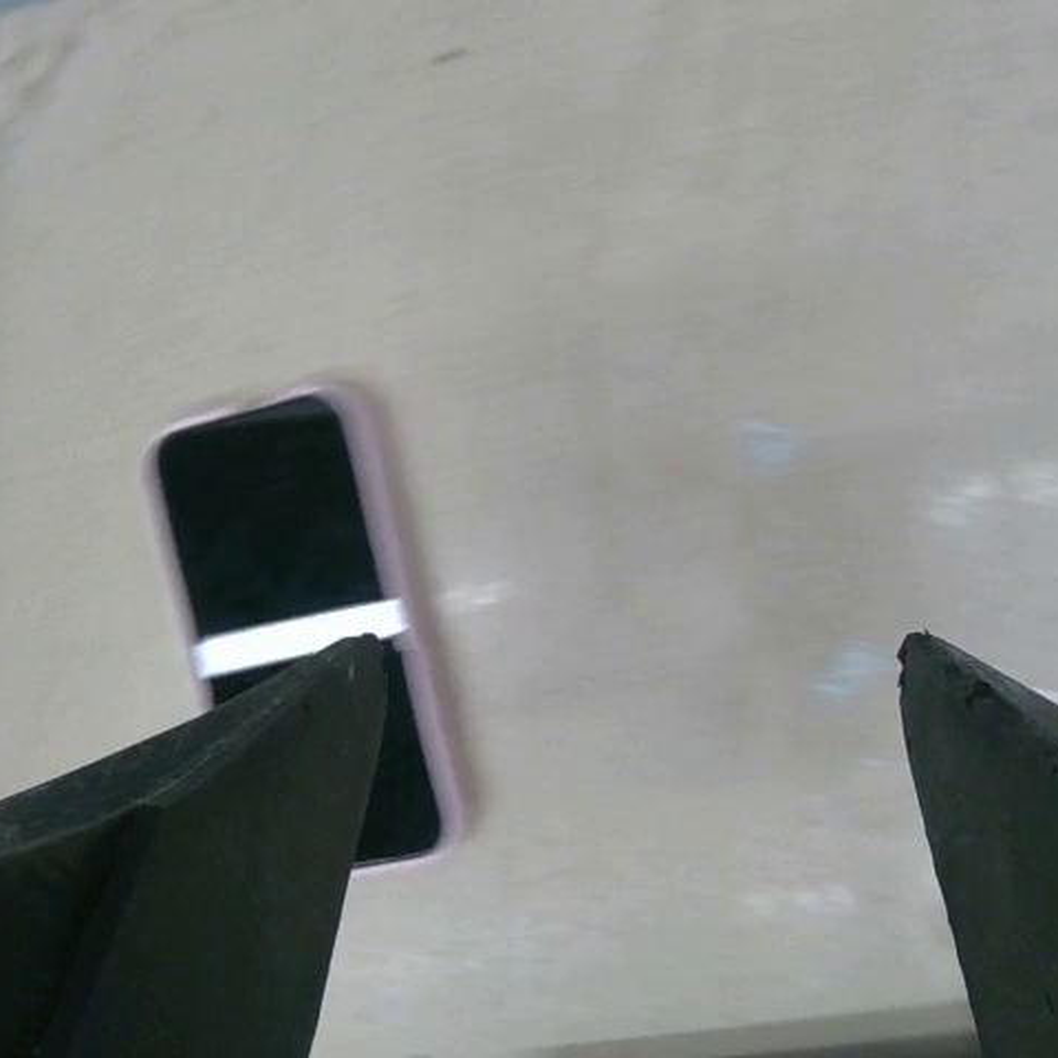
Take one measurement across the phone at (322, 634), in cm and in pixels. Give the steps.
True size: about 7.9 cm
Opposite edges: (195, 667), (424, 608)
Apparent size = sqrt((424 - 195)^2 + (667 - 608)^2) = 236 px
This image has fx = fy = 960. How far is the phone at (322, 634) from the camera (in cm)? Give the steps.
Depth = focal length * true size / apparent size = 960 * 7.9 / 236 = 32.1 cm
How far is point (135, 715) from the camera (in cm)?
31.8
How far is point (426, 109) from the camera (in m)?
0.29
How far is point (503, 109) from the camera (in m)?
0.28
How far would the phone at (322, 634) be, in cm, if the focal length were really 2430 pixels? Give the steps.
Depth = focal length * true size / apparent size = 2430 * 7.9 / 236 = 81.3 cm
